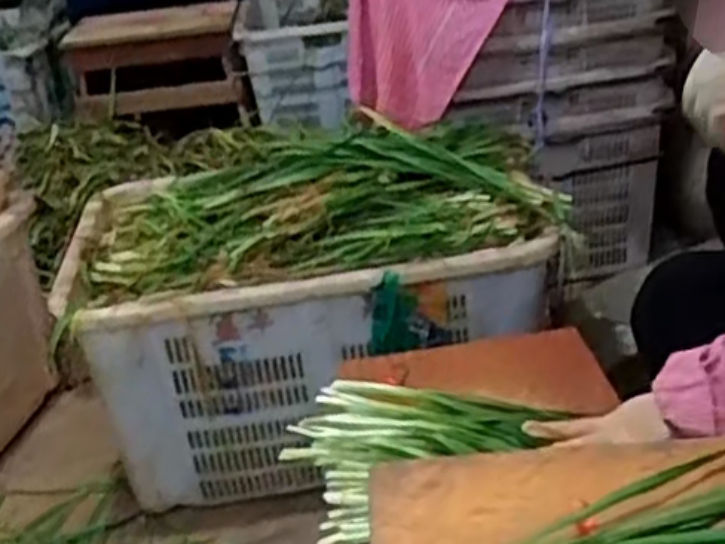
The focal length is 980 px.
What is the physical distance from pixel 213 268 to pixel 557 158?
1.917 feet

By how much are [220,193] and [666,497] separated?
80.0 cm

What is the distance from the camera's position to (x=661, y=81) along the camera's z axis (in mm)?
1527

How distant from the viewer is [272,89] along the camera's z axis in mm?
2278

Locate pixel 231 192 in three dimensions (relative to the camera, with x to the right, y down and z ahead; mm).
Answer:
(-174, -105, 1293)

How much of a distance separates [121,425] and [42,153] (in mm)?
949

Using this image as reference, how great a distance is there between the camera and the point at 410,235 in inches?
47.36

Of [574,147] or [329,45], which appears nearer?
[574,147]

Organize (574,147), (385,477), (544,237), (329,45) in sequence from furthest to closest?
(329,45)
(574,147)
(544,237)
(385,477)

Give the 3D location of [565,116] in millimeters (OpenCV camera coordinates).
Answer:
(308, -236, 1478)

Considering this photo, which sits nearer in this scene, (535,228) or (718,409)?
(718,409)

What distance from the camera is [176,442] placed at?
4.297ft

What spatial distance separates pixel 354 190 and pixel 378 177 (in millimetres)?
35

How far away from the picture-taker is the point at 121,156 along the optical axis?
201.1 centimetres

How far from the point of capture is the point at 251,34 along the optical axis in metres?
2.29

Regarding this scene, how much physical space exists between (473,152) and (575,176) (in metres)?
0.30

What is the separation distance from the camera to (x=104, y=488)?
4.642 feet

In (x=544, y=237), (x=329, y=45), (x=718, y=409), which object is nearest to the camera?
(x=718, y=409)

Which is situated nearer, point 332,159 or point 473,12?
point 332,159

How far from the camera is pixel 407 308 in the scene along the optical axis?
1.20 meters

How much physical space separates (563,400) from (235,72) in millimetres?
1508

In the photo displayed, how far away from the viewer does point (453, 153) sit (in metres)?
1.30

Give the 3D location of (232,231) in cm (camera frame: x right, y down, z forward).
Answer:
(-16.8, -5.3, 126.3)
